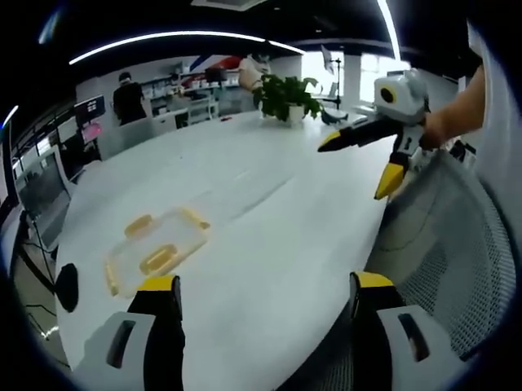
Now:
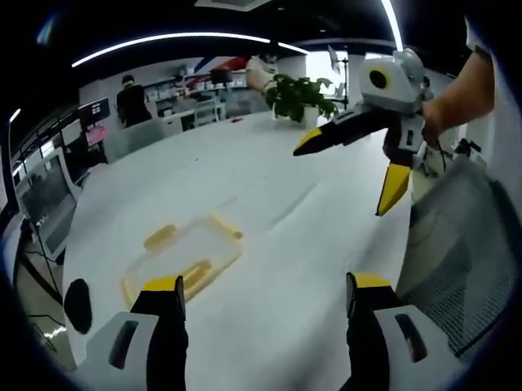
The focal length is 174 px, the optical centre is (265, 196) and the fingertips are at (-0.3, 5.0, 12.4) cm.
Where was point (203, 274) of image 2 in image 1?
[169, 257]
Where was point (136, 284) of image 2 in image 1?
[118, 268]
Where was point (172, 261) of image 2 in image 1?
[147, 247]
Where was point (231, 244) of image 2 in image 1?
[198, 233]
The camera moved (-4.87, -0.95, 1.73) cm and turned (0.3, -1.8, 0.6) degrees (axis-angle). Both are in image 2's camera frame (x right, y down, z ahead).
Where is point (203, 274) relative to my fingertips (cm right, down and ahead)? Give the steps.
Match in image 1: (169, 257)
Lens distortion: too large to triangulate
Estimated depth ≈ 18.3 cm
Right of the camera ≈ -7.4 cm
Down from the camera ≈ 9.3 cm
Offset = (right, down, depth) - fingertips = (-7.4, 9.3, 18.3) - (-0.3, 5.0, 12.4) = (-7.1, 4.3, 5.9) cm
Would closing now pinch that exact spot? no
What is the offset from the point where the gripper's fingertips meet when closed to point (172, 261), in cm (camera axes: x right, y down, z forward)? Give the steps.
Match in image 1: (147, 247)
Lens distortion: too large to triangulate
Estimated depth ≈ 21.8 cm
Right of the camera ≈ -13.8 cm
Down from the camera ≈ 9.8 cm
Offset = (right, down, depth) - fingertips = (-13.8, 9.8, 21.8) - (-0.3, 5.0, 12.4) = (-13.5, 4.8, 9.4) cm
Would closing now pinch that exact spot? no
